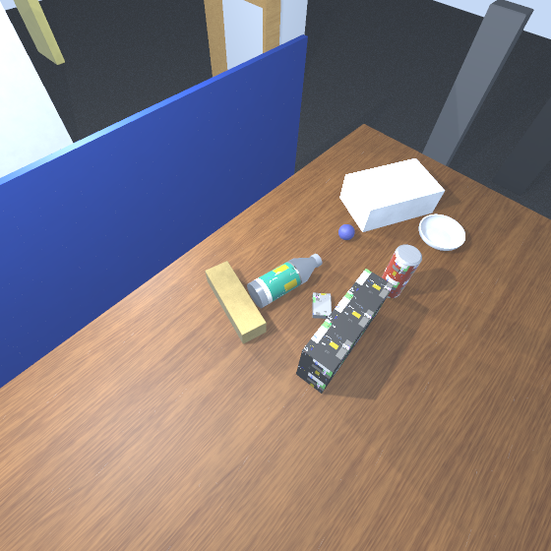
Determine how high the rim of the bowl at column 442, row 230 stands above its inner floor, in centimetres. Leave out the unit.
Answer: 2.5
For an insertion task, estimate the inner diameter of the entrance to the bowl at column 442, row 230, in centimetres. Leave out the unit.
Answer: 10.5
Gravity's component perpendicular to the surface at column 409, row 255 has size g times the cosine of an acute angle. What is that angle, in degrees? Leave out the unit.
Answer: 0
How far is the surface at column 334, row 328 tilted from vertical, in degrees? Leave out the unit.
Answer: 90
